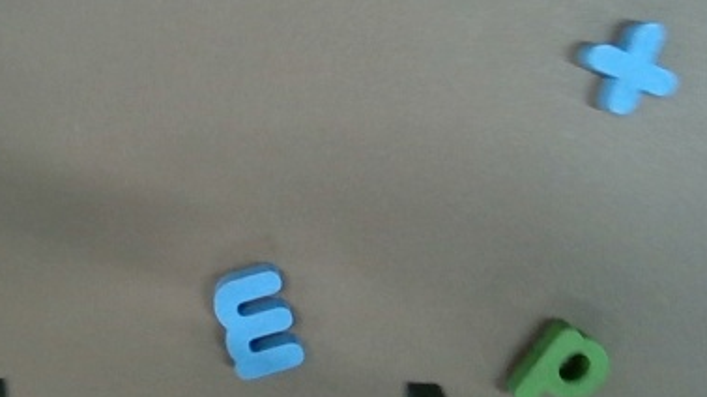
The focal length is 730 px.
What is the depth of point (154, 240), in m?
0.243
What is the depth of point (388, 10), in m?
0.229
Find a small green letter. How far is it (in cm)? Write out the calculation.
Pixel: (567, 366)
Endpoints: (530, 351), (587, 396)
Apparent span = sqrt((587 - 530)**2 + (396 - 351)**2) = 73 px
Physical span ~ 2.7 cm
Distance from the camera = focal length * physical span / apparent span = 730 * 2.7 / 73 = 27.0 cm
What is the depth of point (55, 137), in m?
0.235
